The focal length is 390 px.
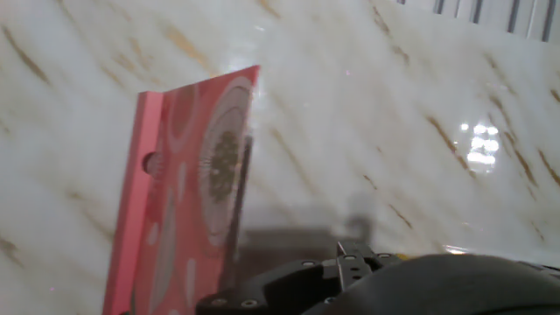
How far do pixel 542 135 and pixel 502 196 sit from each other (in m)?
0.087

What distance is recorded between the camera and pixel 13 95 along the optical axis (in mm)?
393

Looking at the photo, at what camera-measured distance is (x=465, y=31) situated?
0.452 metres

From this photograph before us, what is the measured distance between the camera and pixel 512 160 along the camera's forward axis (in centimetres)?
46.0

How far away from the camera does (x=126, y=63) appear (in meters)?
0.406

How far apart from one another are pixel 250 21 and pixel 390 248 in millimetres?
291

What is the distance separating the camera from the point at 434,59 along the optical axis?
448mm

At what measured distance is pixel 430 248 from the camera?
1.474ft

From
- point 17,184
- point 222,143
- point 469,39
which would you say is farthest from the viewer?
point 469,39

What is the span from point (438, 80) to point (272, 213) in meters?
0.239

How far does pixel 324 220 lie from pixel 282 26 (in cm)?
21.5

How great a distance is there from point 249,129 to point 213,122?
0.516 ft

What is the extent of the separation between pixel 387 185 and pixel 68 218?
1.102 feet

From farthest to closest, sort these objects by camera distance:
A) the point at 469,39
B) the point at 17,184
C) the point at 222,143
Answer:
the point at 469,39, the point at 17,184, the point at 222,143

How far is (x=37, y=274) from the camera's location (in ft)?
1.304

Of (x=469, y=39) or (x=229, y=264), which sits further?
(x=469, y=39)

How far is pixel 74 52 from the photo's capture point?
0.399m

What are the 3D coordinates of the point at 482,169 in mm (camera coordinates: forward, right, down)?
(455, 226, 12)

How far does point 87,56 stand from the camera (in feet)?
1.315

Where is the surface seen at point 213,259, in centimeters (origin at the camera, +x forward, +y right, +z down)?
(23.1, -4.2, 5.8)

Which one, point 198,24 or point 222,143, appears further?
point 198,24

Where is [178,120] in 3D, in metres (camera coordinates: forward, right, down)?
(0.337, -0.092, -0.033)

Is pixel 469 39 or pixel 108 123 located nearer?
pixel 108 123
